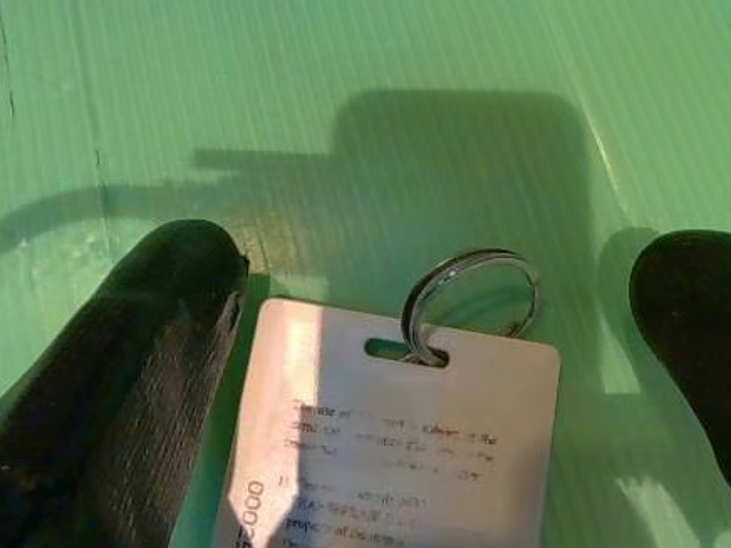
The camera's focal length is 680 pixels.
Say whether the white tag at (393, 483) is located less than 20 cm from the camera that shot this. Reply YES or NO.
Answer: YES
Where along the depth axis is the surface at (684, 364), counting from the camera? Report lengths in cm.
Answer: 9.1 cm
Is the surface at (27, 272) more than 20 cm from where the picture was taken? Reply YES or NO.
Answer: NO
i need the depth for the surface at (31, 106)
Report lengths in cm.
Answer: 12.6 cm
